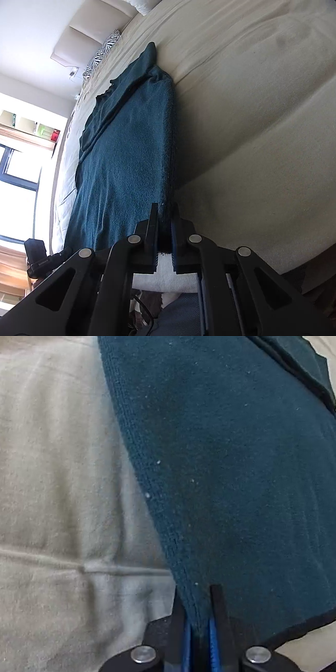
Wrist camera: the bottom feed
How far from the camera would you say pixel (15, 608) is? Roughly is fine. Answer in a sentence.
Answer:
Looking through the camera, pixel (15, 608) is about 10 centimetres away.
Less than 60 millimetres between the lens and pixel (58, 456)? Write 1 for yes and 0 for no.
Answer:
0
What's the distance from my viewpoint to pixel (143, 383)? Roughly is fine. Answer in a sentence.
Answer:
The depth of pixel (143, 383) is 20 centimetres.
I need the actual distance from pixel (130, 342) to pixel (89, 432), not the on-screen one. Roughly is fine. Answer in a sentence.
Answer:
Going straight from pixel (130, 342) to pixel (89, 432) covers 10 centimetres.
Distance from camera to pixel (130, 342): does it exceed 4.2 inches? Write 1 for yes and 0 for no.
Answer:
1
